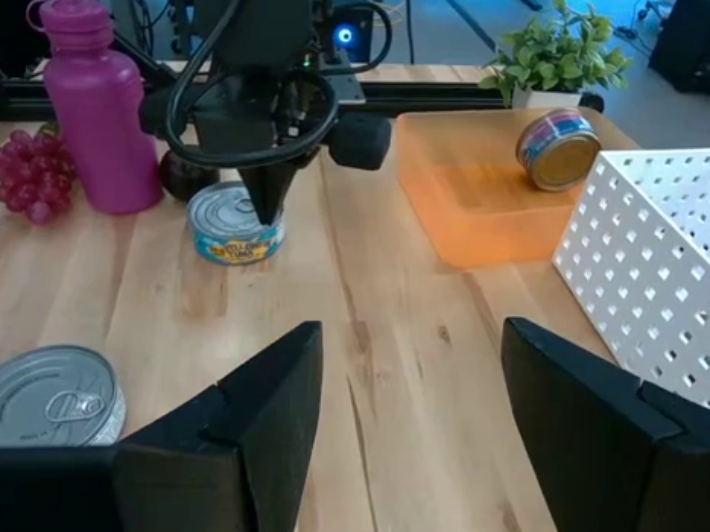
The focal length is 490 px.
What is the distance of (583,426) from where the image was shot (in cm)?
7.2

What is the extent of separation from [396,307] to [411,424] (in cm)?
10.8

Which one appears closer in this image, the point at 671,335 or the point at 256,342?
the point at 671,335

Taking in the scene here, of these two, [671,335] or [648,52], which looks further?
[648,52]

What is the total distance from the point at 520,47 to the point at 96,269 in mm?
516

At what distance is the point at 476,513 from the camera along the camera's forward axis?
0.299m

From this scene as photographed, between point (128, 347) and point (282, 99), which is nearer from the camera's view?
point (282, 99)

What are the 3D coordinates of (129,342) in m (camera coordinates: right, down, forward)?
(-0.168, 0.057, 0.376)

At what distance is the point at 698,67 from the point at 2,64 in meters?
3.478

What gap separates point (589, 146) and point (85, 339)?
50.6 cm

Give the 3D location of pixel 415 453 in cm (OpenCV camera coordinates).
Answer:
(4.0, 12.3, 32.5)

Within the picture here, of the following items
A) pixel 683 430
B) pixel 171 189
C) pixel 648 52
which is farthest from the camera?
pixel 648 52

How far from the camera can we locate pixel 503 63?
0.611m

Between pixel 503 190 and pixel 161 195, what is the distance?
366mm

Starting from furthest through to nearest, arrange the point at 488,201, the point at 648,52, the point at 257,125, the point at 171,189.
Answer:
the point at 648,52, the point at 488,201, the point at 171,189, the point at 257,125

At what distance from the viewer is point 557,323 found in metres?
0.414

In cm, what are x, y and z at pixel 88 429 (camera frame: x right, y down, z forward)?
(-15.6, 9.6, 29.6)

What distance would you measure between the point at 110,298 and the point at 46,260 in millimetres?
79

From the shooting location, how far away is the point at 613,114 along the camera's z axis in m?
2.629

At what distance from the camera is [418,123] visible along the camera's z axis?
0.541m

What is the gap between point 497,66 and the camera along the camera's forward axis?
0.615 m

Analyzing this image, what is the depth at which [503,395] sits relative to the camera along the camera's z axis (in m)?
0.360

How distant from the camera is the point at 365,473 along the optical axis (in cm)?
31.3
